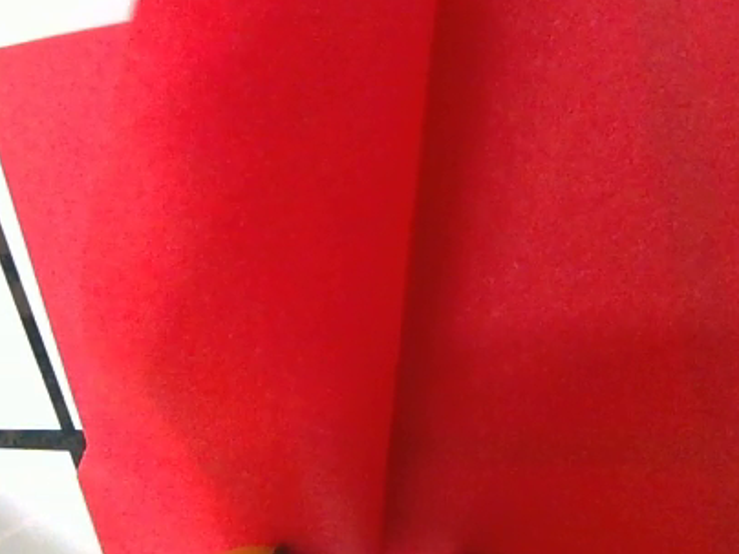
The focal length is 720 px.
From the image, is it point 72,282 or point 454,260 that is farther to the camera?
point 72,282

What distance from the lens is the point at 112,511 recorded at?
119 millimetres

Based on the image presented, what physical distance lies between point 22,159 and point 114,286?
2.5 cm

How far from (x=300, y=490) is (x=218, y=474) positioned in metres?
0.014

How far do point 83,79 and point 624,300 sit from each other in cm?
7.3

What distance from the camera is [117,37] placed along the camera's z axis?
0.090 metres

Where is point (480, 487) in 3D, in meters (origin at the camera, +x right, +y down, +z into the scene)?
(0.013, 0.024, 0.081)

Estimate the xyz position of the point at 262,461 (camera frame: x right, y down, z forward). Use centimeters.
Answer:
(-1.4, 2.4, 9.3)

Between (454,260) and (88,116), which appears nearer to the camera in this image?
(454,260)

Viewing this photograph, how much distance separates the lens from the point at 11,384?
12.4cm

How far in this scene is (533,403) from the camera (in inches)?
2.96

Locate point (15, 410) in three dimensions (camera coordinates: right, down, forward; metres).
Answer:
(-0.063, 0.024, 0.126)

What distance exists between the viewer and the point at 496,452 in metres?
0.079

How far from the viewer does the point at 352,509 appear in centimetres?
8.9

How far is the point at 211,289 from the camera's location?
8.9 cm

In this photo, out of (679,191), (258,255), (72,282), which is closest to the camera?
(679,191)

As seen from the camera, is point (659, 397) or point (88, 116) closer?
point (659, 397)

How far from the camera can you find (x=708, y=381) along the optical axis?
0.067m

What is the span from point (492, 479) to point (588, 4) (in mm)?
50

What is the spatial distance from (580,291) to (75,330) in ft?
0.257

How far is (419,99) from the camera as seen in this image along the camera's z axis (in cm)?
7.0

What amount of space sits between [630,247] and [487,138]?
17 millimetres

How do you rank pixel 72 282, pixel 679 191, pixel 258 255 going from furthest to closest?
pixel 72 282
pixel 258 255
pixel 679 191
